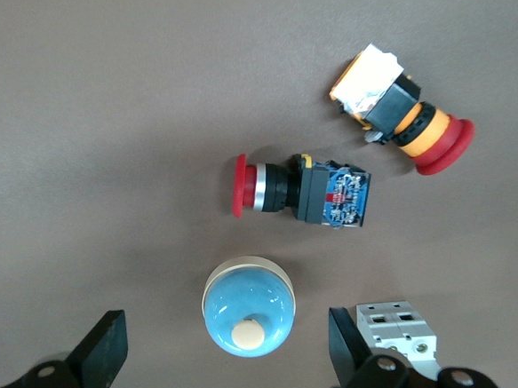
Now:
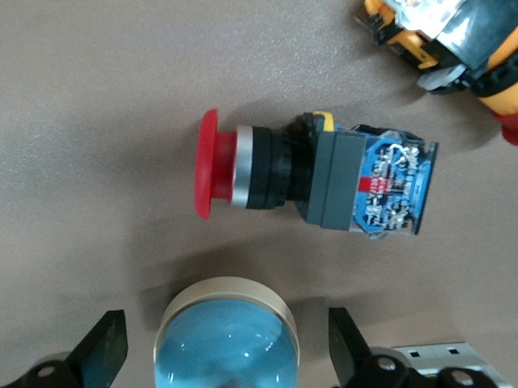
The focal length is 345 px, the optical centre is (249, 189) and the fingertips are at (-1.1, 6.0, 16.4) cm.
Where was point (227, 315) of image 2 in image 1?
[249, 277]
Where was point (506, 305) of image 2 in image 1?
[431, 275]
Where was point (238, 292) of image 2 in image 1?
[256, 264]
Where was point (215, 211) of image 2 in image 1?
[243, 213]
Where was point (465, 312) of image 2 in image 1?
[403, 280]
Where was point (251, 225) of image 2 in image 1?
[264, 222]
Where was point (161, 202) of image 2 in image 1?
[208, 208]
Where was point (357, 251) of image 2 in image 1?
[327, 237]
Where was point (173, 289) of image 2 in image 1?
[213, 264]
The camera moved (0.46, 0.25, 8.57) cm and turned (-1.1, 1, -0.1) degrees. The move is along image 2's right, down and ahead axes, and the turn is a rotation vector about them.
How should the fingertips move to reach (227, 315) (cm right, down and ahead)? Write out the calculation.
Match in image 1: (249, 277)
Lens distortion: small
Without the rotation = (249, 277) rotated by (1.1, -1, 0.1) degrees = (243, 270)
Disparity in y = 270 - 315 = -45 px
Pixels from centre = 270 - 189 = 81 px
Depth = (focal length * move down - pixels from centre * move ahead) / disparity = (345 * 0.25 - 81 * 8.57) / (-45) = (86.25 - 694.17) / (-45) = -607.92 / (-45) = 13.5 cm
Right of the camera = (x - centre x) * depth / focal length = (227 - 249) * 13.5 / 345 = -0.9 cm
Down from the camera = (y - centre y) * depth / focal length = (315 - 189) * 13.5 / 345 = 4.9 cm
From the fingertips = (right, down, depth) - fingertips = (-0.9, 4.9, 13.5) - (-1.1, 6.0, 16.4) = (0.2, -1.1, -2.9) cm
If I closed now, would that point be between the fingertips? maybe
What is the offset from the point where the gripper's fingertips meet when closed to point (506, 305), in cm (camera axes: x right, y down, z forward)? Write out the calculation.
Match in image 1: (431, 275)
Lens distortion: small
Without the rotation = (431, 275) rotated by (1.1, -1, 0.1) degrees = (422, 268)
Disparity in x = 422 - 506 = -84 px
Pixels from centre = 422 - 249 = 173 px
Depth = (focal length * move right - pixels from centre * move ahead) / disparity = (345 * 0.46 - 173 * 8.57) / (-84) = (158.7 - 1482.61) / (-84) = -1323.91 / (-84) = 15.8 cm
Right of the camera: about 12.0 cm
Down from the camera: about 5.4 cm
From the fingertips = (right, down, depth) - fingertips = (12.0, 5.4, 15.8) - (-1.1, 6.0, 16.4) = (13.1, -0.6, -0.6) cm
If I closed now, would that point be between the fingertips? no
